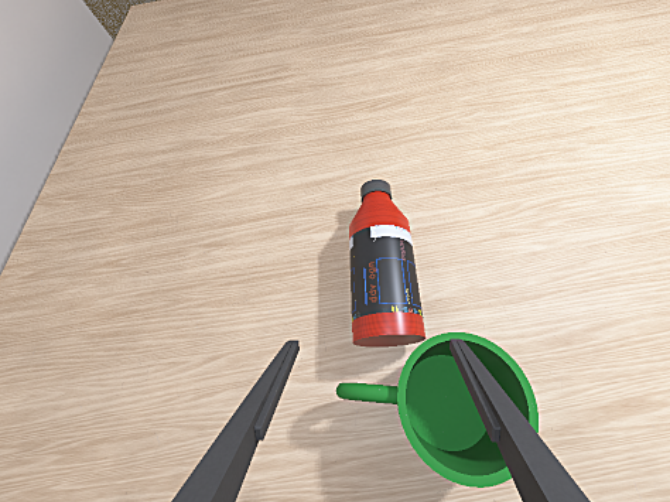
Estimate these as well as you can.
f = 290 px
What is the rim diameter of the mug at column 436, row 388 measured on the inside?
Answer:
Roughly 7 centimetres.
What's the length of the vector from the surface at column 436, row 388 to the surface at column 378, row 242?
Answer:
Roughly 12 centimetres.
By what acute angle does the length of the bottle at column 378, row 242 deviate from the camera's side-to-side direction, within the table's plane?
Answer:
Roughly 90°.
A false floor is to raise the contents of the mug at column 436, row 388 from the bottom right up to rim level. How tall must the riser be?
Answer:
Roughly 6 centimetres.
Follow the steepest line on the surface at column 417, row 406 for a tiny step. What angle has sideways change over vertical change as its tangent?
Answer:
Roughly 90°.
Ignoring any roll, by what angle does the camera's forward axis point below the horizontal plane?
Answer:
Roughly 62°.
